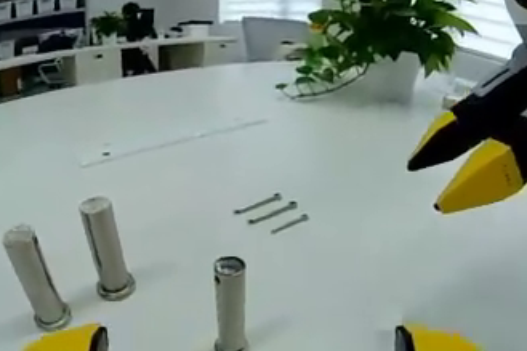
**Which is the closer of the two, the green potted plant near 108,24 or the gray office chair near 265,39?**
gray office chair

